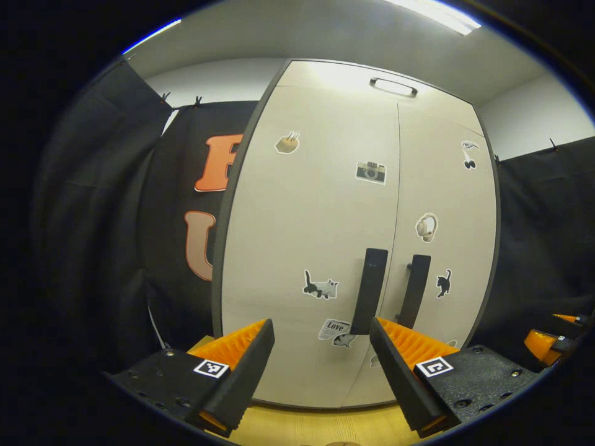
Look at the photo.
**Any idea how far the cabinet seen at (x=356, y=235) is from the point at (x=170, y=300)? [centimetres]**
About 93 cm.

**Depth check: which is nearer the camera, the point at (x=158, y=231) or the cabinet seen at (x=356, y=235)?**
The cabinet seen at (x=356, y=235).

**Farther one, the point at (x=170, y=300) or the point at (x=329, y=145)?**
The point at (x=170, y=300).

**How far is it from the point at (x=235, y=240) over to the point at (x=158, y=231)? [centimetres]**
About 74 cm.

